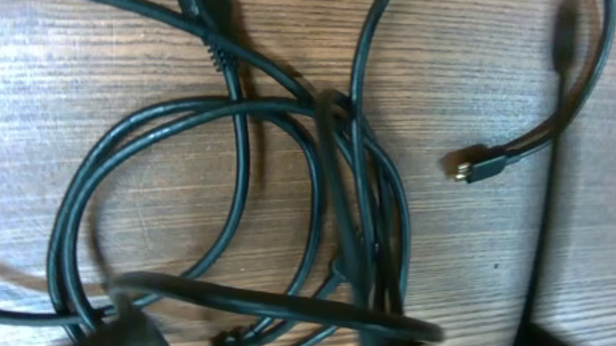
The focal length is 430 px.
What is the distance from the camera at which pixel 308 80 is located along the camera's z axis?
0.19 m

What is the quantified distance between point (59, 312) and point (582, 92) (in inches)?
10.92

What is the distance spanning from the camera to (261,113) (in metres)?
0.19

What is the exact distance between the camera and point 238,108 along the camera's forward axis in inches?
7.24

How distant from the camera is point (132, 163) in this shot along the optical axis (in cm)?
18.9

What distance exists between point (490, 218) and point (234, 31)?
6.43 inches

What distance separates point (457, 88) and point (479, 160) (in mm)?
40

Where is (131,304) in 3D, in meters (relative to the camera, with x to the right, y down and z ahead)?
(-0.080, 0.060, 0.201)

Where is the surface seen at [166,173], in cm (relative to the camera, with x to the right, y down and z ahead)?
(-6.1, 0.0, 19.3)

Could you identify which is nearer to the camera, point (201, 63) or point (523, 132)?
point (201, 63)

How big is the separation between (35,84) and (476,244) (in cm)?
22.2

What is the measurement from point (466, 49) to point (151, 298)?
0.622ft

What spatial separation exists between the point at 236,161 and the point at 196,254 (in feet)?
0.16

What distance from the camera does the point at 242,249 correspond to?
0.688ft

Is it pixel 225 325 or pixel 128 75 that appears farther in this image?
pixel 225 325

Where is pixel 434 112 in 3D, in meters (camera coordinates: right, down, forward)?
(0.062, -0.030, 0.208)

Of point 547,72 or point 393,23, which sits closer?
point 393,23

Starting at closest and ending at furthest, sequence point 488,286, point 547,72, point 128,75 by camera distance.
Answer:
point 128,75 → point 547,72 → point 488,286

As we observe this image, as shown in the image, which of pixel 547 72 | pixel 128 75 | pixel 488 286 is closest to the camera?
pixel 128 75

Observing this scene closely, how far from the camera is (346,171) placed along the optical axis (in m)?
0.21

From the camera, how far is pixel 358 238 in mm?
207

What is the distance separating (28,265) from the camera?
19.4 centimetres

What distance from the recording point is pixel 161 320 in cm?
21.2
